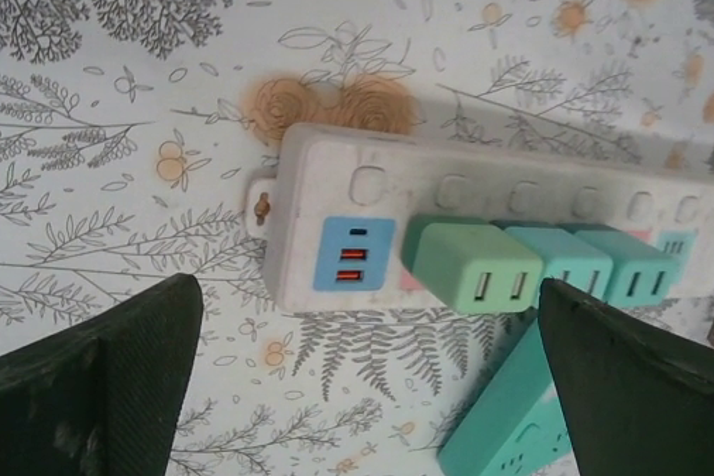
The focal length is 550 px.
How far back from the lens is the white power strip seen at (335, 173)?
221 mm
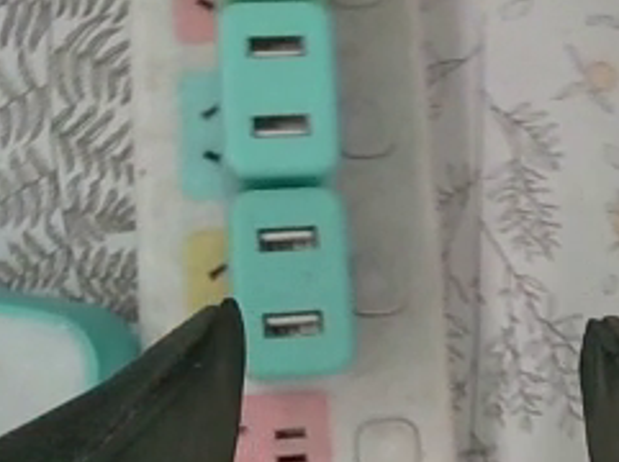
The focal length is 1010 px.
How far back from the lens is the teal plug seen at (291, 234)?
216 mm
